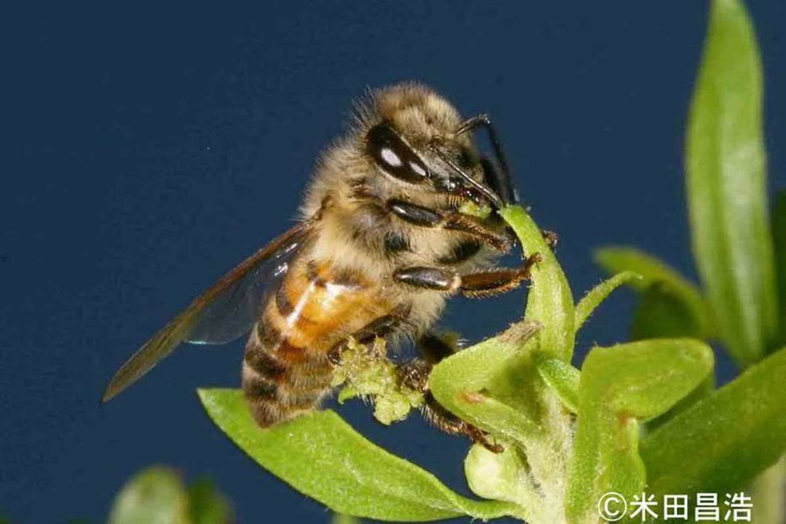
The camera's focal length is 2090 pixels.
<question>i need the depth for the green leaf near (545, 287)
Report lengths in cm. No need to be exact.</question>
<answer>6 centimetres</answer>
